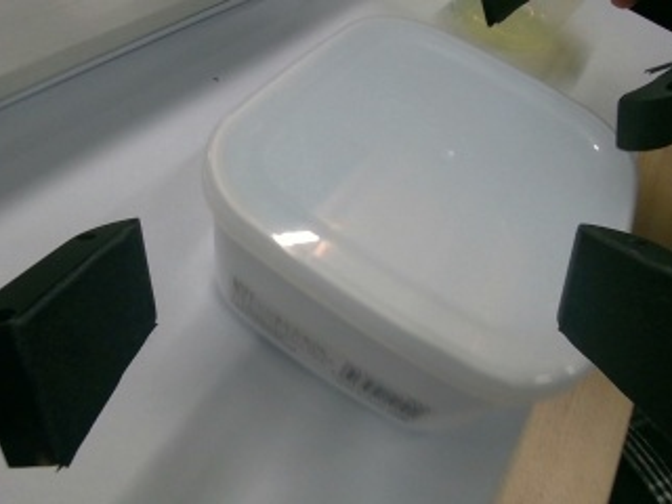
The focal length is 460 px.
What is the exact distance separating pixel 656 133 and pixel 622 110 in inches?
0.42

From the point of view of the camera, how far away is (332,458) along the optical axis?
0.143m

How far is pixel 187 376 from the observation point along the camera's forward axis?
0.146 m

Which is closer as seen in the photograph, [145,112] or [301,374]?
[301,374]

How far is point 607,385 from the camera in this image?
7.93 inches

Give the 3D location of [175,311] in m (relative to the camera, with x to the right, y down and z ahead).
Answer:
(-0.056, 0.021, 0.157)

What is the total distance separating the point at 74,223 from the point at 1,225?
0.93 inches

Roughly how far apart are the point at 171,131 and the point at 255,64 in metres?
0.068

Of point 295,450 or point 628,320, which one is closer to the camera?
point 628,320

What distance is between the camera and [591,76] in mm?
328

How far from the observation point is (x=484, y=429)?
0.160m

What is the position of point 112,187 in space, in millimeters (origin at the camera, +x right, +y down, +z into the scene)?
(-89, -25, 178)

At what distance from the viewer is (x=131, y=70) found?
0.217 metres

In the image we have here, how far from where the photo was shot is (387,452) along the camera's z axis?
148 millimetres

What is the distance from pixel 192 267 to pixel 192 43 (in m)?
0.138

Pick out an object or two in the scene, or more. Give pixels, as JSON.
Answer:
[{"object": "container", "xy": [406, 198]}]

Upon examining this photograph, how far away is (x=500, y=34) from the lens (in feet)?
1.066

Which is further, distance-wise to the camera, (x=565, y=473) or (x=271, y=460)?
(x=565, y=473)
